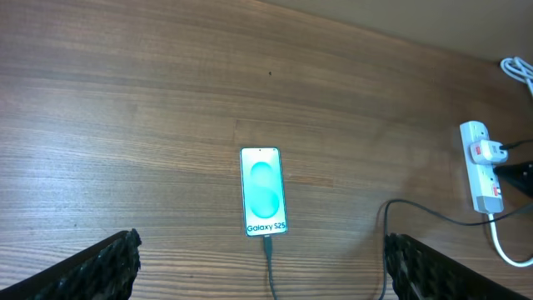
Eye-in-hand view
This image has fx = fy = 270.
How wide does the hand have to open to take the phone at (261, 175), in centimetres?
7.2 cm
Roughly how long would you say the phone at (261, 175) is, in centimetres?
14.4 cm
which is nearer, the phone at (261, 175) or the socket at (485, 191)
The phone
